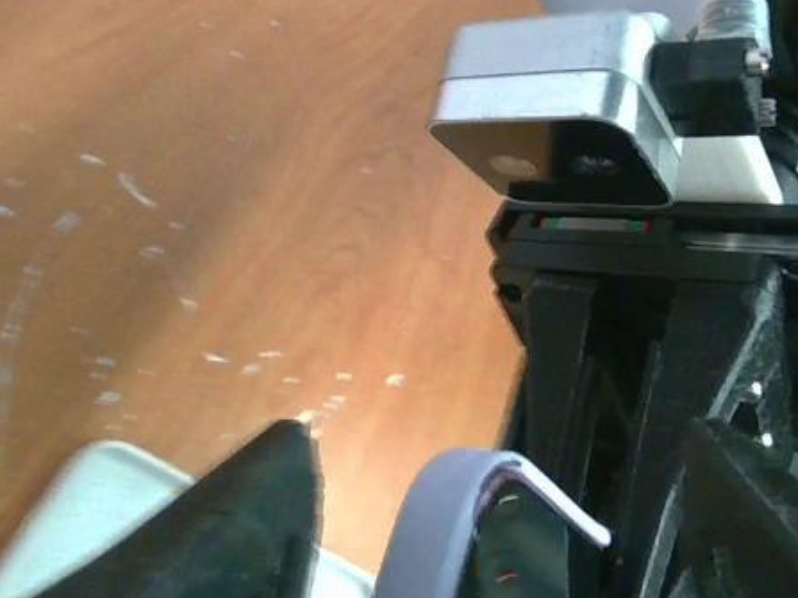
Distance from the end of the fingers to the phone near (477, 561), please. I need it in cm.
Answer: 1.4cm
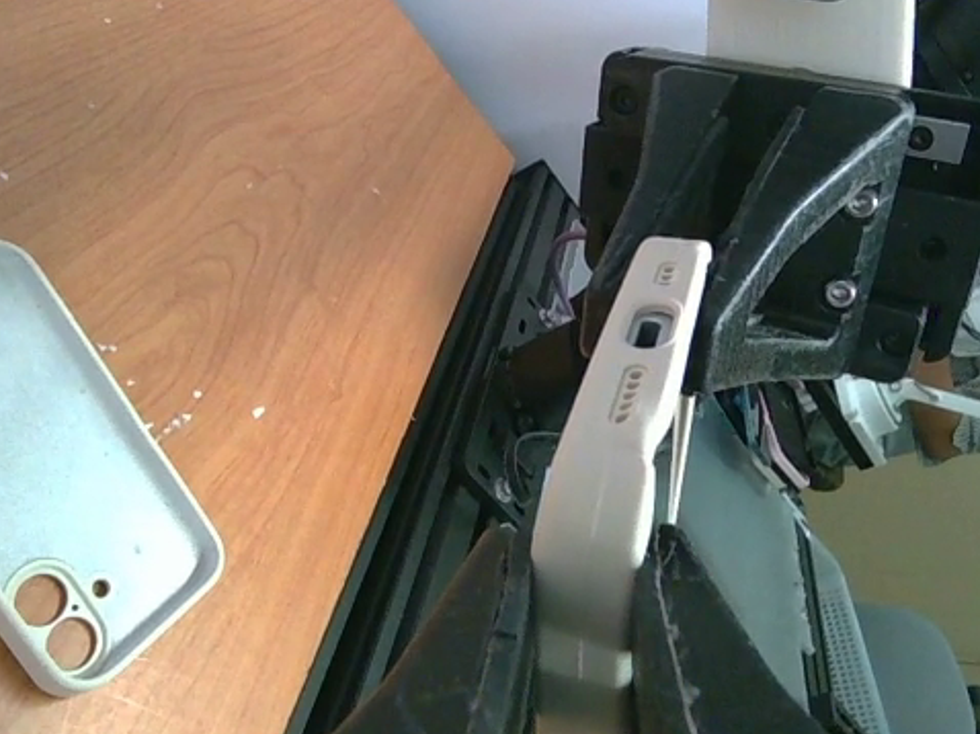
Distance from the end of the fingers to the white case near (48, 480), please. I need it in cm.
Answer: 25.6cm
